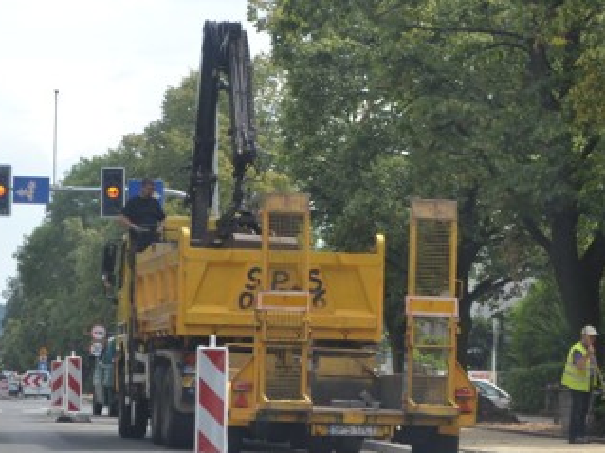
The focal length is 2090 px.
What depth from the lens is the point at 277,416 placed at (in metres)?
23.7

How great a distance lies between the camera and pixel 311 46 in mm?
45220

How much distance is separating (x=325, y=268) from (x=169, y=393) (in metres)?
3.47

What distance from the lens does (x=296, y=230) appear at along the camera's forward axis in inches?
957

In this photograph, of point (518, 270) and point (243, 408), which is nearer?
point (243, 408)

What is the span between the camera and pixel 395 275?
48.6 m

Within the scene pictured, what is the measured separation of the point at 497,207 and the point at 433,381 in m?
9.45

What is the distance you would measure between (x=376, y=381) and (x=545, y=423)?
752 inches

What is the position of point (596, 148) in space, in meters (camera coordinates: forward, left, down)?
(31.82, -4.49, -1.19)

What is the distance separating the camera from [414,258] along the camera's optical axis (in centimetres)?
2452

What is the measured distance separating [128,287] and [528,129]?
21.8 ft

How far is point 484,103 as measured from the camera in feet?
110

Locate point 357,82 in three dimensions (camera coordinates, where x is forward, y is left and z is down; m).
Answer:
(44.65, -1.18, -3.08)

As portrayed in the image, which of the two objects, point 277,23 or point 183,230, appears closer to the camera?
point 183,230

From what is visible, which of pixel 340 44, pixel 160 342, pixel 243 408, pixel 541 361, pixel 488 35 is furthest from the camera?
pixel 541 361

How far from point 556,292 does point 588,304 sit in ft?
57.6

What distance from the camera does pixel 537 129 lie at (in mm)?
31831

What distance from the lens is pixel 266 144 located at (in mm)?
73612

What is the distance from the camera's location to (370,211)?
147 feet

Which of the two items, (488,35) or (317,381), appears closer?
(317,381)

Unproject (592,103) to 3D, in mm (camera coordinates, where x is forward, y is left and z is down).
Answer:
(28087, -3913, -1663)

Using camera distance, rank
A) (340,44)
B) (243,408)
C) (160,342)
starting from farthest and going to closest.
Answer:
1. (340,44)
2. (160,342)
3. (243,408)

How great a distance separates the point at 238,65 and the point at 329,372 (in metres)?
6.59
